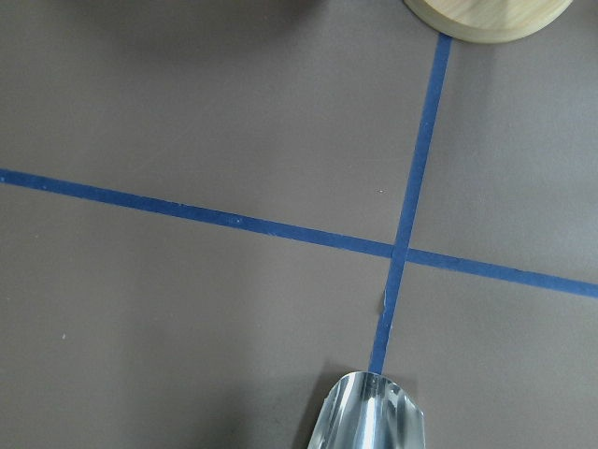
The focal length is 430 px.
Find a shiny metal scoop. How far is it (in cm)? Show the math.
Position in the image: (368, 413)
Edges: (321, 410), (420, 410)
Size in pixels = 420 - 321 = 99 px
Physical size ≈ 7.3 cm
Depth = focal length * physical size / size in pixels = 430 * 7.3 / 99 = 31.7 cm
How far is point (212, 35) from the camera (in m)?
0.307
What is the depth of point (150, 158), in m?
0.309
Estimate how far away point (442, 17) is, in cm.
30.0
